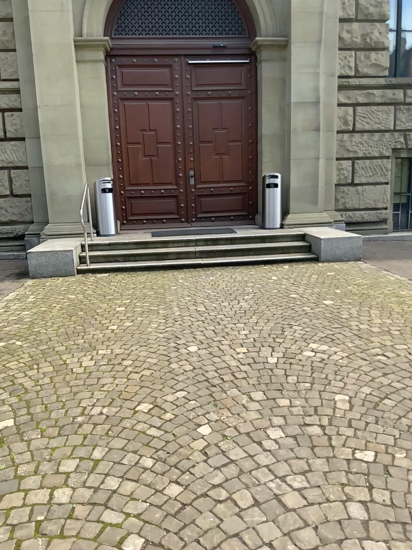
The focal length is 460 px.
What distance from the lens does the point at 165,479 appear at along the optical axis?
225cm

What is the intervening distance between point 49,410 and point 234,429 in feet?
3.92

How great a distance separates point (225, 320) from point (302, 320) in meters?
0.78

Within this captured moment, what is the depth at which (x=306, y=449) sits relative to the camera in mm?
2469

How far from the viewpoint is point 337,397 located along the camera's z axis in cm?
301

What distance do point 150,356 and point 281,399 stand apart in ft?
4.00

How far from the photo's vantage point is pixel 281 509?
2.04m

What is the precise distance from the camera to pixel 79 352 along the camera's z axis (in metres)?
3.88

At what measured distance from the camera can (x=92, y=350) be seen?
3924 mm

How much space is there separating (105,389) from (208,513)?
140 centimetres

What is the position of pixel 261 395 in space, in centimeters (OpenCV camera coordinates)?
(38, 85, 306)

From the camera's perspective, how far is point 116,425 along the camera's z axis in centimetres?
273

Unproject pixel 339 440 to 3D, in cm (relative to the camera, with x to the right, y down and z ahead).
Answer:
(74, 95, 254)

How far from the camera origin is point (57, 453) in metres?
2.48

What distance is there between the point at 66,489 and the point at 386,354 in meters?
2.67

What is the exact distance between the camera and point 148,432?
266 cm

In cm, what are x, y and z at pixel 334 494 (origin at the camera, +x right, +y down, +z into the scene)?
(60, 104, 212)

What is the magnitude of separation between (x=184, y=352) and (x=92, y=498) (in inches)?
70.3
